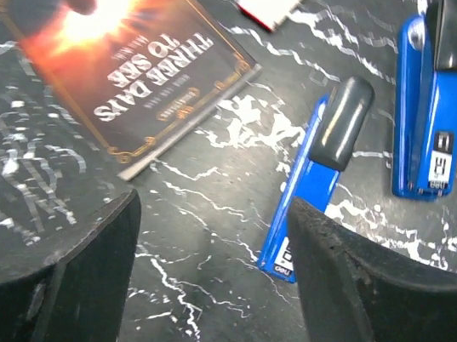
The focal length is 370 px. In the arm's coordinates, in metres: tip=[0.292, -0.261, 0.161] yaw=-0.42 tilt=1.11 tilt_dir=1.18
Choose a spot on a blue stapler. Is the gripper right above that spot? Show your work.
Blue stapler: at (341, 108)
Going straight down, the gripper lands at: (223, 222)
Offset right in the image ≈ 0.080 m
Offset up in the image ≈ 0.071 m
Image right, in the arm's axes = (cos(yaw), sin(yaw)) = (cos(-0.42), sin(-0.42)) = (0.913, -0.408)
Image up, in the arm's axes = (-sin(yaw), cos(yaw)) = (0.408, 0.913)
Move = offset right × image right + offset up × image up = 0.080 × (0.913, -0.408) + 0.071 × (0.408, 0.913) = (0.102, 0.032) m
New position = tip + move = (0.292, -0.261) + (0.102, 0.032) = (0.394, -0.229) m
Length of the move = √(0.102² + 0.032²) = 0.107 m
Lined up (within 0.02 m)? 0.107 ≥ 0.02, so no
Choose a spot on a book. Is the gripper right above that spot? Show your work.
Book: at (139, 61)
Going straight down, the gripper lands at: (223, 222)
Offset right in the image ≈ -0.070 m
Offset up in the image ≈ 0.133 m
Image right, in the arm's axes = (cos(yaw), sin(yaw)) = (cos(-0.42), sin(-0.42)) = (0.913, -0.408)
Image up, in the arm's axes = (-sin(yaw), cos(yaw)) = (0.408, 0.913)
Move = offset right × image right + offset up × image up = -0.070 × (0.913, -0.408) + 0.133 × (0.408, 0.913) = (-0.010, 0.150) m
New position = tip + move = (0.292, -0.261) + (-0.010, 0.150) = (0.282, -0.111) m
Length of the move = √((-0.010)² + 0.150²) = 0.150 m
Lined up (within 0.02 m)? 0.150 ≥ 0.02, so no
